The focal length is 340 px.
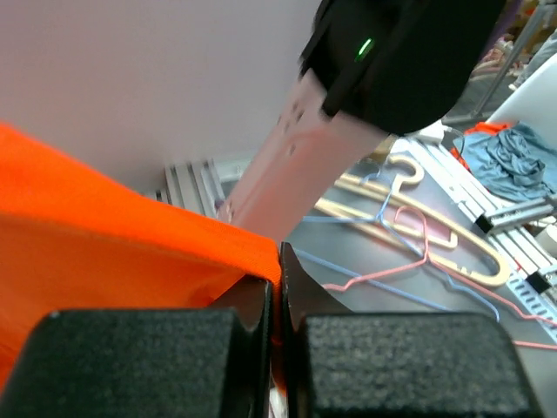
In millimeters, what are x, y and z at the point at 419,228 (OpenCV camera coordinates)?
(238, 29, 583)

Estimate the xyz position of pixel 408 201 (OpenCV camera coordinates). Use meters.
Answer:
(0.230, -0.018, 0.614)

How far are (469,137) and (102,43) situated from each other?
1.384 m

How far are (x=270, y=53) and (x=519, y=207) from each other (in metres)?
0.524

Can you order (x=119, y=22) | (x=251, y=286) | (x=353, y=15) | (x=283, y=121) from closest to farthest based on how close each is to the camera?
(x=251, y=286)
(x=353, y=15)
(x=283, y=121)
(x=119, y=22)

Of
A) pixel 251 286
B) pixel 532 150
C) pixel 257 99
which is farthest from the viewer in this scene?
pixel 532 150

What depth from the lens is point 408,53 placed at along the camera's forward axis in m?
0.169

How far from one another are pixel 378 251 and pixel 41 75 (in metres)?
0.532

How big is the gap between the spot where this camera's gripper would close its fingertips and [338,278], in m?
0.370

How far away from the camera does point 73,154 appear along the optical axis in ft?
1.739

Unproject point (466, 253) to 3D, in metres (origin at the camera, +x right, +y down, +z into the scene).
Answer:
(0.306, 0.070, 0.559)

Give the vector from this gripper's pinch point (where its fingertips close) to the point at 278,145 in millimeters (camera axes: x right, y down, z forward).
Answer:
(0, -64, 92)

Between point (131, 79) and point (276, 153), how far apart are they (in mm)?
346

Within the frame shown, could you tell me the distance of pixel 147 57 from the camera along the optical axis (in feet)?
1.523

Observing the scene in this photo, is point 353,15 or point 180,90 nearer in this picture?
point 353,15

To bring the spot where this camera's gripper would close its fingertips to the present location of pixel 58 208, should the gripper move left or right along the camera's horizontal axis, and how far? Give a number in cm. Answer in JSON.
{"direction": "left", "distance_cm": 7.2}

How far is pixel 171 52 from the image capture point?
47.1 cm

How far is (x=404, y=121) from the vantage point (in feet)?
0.663

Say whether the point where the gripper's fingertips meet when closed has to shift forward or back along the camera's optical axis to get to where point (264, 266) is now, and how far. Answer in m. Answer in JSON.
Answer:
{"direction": "back", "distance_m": 0.037}

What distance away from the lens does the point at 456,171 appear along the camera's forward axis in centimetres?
70.4

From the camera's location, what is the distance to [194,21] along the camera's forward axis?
1.482ft

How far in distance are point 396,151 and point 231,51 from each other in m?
0.401

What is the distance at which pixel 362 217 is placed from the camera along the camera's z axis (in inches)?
22.87

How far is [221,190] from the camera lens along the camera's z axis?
59.1 centimetres

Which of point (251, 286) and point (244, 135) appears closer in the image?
point (251, 286)

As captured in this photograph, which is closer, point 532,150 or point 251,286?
point 251,286

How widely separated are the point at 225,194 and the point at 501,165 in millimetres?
1141
